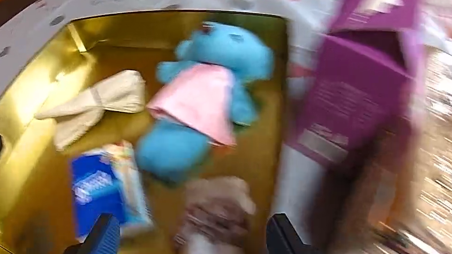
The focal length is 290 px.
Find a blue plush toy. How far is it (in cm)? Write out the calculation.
Position in the image: (204, 95)
Edge pixels: (177, 183), (229, 25)
Span in pixels = √((229 - 177)² + (183 - 25)²) = 166 px
Real span ≈ 13.6 cm
Distance = focal length × real span / span in pixels = 290 × 13.6 / 166 = 23.8 cm
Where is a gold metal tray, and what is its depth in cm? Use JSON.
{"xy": [15, 203], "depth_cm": 23.6}
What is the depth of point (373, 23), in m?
0.117
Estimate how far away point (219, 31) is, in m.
0.218
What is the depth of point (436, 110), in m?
0.116
